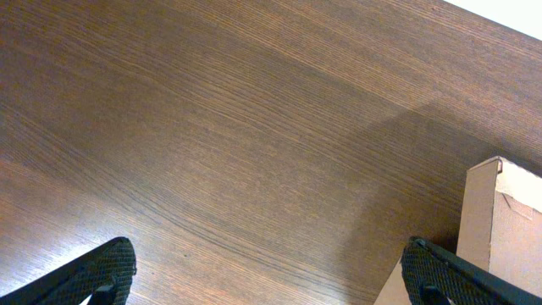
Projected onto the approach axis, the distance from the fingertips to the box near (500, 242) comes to 14.5 cm.
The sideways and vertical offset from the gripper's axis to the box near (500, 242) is 24.0 cm right and 13.8 cm down.
